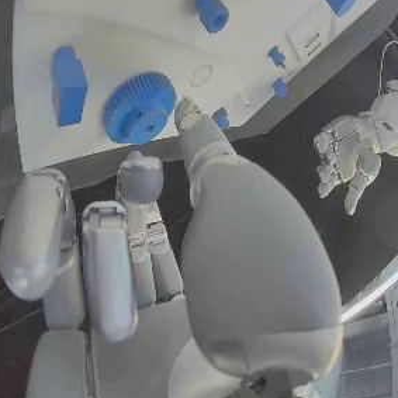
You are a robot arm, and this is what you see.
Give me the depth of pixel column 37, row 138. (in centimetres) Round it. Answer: 10 centimetres.
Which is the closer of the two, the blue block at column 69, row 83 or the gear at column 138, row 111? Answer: The blue block.
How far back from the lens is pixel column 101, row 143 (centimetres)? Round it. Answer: 15 centimetres.
